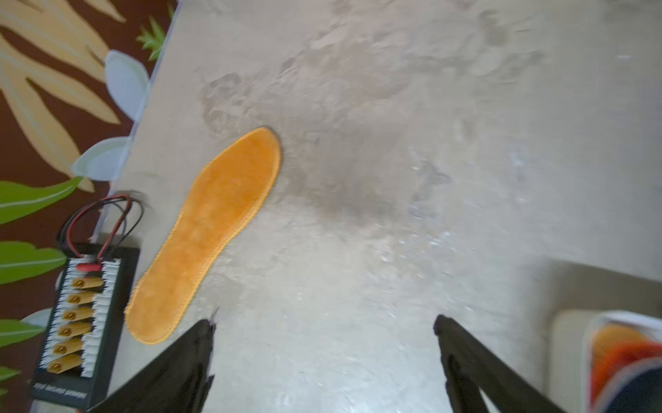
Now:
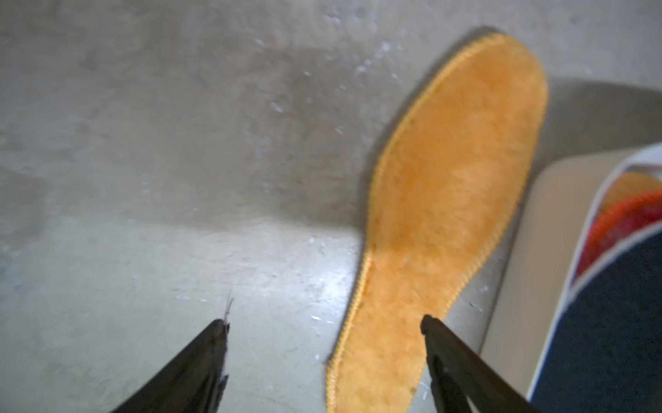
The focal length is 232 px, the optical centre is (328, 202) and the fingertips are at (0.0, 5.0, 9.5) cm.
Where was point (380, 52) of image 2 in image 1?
[443, 235]
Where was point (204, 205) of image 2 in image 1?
[332, 313]
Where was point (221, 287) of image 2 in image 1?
[334, 375]
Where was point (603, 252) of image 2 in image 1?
[608, 380]
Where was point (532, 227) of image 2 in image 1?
[559, 358]
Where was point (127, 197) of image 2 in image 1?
[287, 300]
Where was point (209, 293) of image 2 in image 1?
[324, 378]
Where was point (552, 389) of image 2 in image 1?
out of view
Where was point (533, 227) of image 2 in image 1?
[559, 358]
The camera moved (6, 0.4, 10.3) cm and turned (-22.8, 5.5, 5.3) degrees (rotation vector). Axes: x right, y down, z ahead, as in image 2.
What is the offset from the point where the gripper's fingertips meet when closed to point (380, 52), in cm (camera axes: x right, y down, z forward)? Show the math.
In image 1: (443, 235)
Lens distortion: small, but non-square pixels can throw off triangulation
Depth by eye ≈ 12.0 cm
Right of the camera ≈ 2.7 cm
Down from the camera ≈ -7.3 cm
Offset = (right, down, depth) - fingertips = (2.7, -7.3, 12.0) - (0.0, 5.0, 9.5) = (2.7, -12.3, 2.5) cm
Between the fingers? no
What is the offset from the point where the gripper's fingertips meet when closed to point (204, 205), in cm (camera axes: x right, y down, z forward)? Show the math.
In image 1: (332, 313)
Lens distortion: small
Corrected for the turn = (332, 313) rotated by (22.8, -5.5, -5.3) degrees = (315, 214)
Shift in x = 315 - 204 = 111 px
Pixels from centre = 315 - 328 = -13 px
Depth = (focal length × move right - pixels from centre × move ahead) / shift = (232 × 6 - (-13) × 10.3) / 111 = (1392 - (-133.9)) / 111 = 1525.9 / 111 = 13.7 cm
Right of the camera = (x - centre x) × depth / focal length = (204 - 328) × 13.7 / 232 = -7.3 cm
Down from the camera = (y - centre y) × depth / focal length = (205 - 202) × 13.7 / 232 = 0.2 cm
Offset = (right, down, depth) - fingertips = (-7.3, 0.2, 13.7) - (0.0, 5.0, 9.5) = (-7.3, -4.8, 4.2) cm
Between the fingers? no
